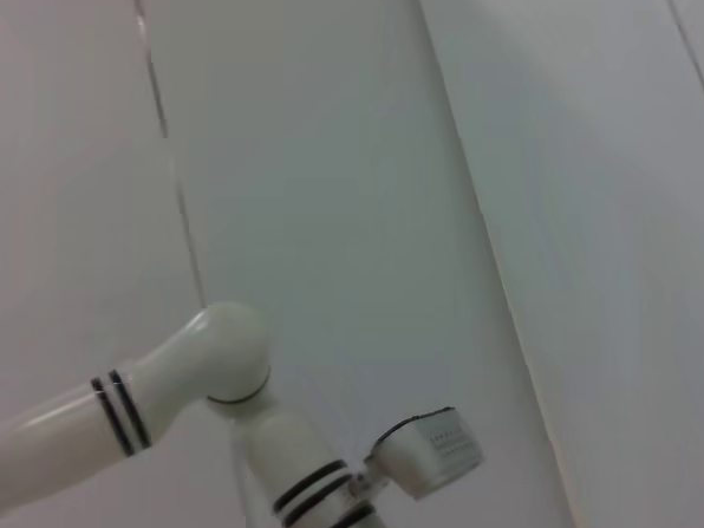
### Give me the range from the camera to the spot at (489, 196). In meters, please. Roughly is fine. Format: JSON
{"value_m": 0.98}

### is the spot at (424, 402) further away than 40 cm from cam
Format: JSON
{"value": true}

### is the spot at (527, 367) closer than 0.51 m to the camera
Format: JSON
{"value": false}

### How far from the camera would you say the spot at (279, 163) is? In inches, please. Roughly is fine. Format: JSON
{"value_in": 37}

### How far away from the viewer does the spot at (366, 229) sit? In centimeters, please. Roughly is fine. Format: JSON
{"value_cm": 94}

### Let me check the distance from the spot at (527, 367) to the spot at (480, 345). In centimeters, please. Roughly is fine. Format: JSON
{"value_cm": 7}

